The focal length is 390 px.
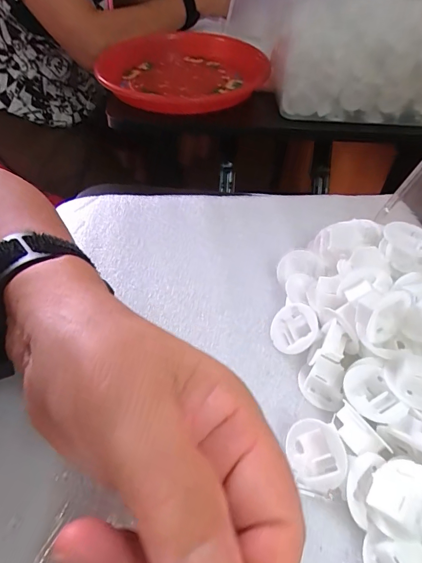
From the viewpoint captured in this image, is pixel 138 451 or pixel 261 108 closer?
pixel 138 451

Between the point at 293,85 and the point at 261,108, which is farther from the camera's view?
the point at 261,108

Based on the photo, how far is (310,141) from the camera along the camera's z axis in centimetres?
50.1

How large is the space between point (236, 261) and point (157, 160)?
1.900 feet

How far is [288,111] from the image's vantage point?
1.680 ft

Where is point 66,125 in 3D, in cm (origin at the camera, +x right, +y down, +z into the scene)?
(-29.8, -32.1, 79.9)

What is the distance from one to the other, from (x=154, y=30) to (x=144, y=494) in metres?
0.69

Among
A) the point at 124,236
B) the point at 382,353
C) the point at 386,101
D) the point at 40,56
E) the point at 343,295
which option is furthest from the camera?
the point at 40,56

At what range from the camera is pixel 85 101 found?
2.601 feet

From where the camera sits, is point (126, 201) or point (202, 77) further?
point (202, 77)

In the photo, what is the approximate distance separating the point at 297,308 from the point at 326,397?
57 millimetres

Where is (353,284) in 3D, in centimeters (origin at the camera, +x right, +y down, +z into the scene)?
(8.7, 0.2, 24.4)

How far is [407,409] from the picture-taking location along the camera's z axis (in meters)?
0.21

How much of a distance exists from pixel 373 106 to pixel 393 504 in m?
0.47

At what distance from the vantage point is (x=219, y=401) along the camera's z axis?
126mm

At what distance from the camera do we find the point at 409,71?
0.46 m

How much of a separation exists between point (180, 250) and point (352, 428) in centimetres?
18.2

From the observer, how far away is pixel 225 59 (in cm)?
59.7

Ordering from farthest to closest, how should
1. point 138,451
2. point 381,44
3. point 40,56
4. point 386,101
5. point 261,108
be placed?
point 40,56, point 261,108, point 386,101, point 381,44, point 138,451

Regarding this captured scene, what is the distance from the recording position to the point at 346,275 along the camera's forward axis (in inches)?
9.93

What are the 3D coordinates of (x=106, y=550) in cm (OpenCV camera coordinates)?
(-3.0, 7.8, 11.3)

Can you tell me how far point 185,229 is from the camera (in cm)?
33.3

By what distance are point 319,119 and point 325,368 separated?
1.256ft
